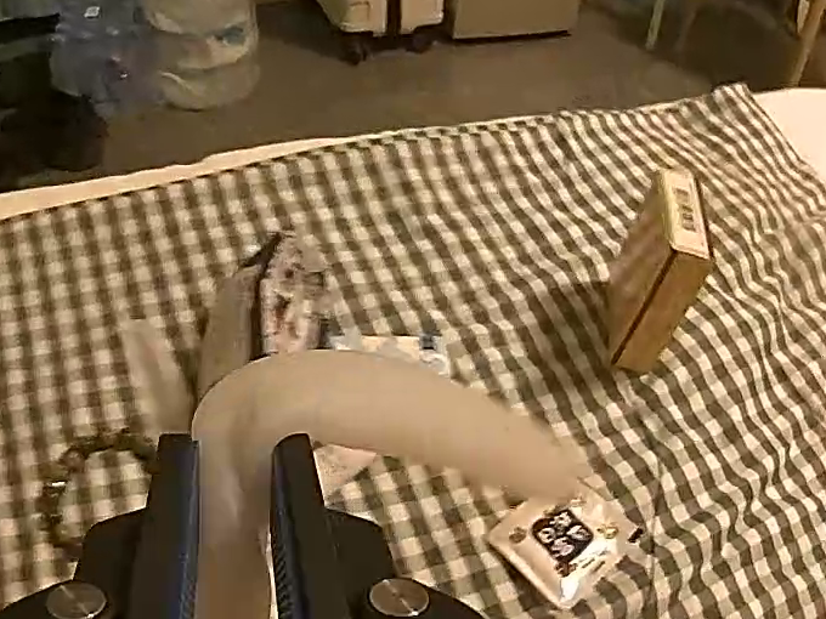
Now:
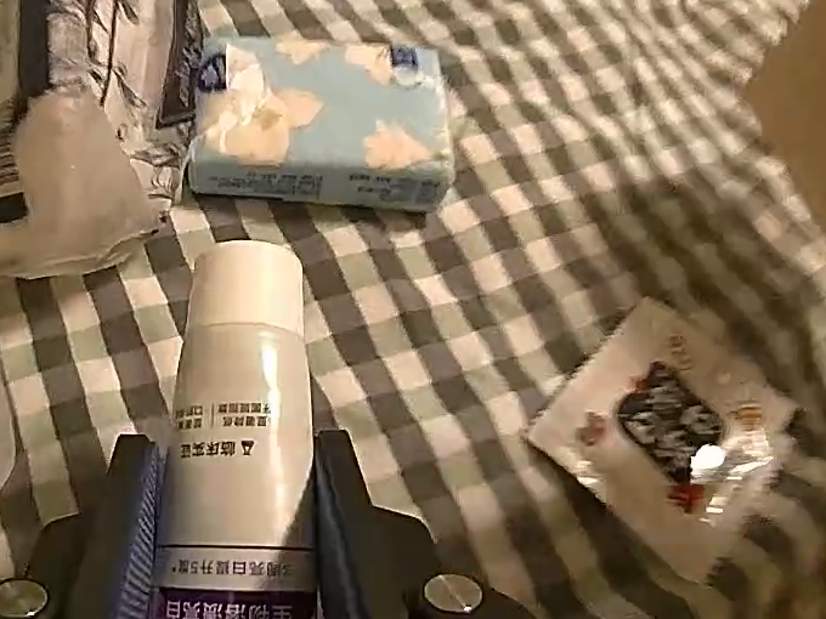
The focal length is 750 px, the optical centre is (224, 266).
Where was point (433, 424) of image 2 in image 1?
[439, 532]
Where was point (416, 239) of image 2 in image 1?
hidden
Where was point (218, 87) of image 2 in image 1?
hidden
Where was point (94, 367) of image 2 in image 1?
hidden
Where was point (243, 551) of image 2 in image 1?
hidden
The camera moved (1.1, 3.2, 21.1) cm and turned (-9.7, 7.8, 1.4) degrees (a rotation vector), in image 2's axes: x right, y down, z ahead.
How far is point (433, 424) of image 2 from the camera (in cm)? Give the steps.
Same point in image 1: (439, 532)
Lens distortion: too large to triangulate
Depth ≈ 17.6 cm
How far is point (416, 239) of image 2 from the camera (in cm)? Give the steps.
Same point in image 1: hidden, so can't triangulate
Depth ≈ 20.3 cm
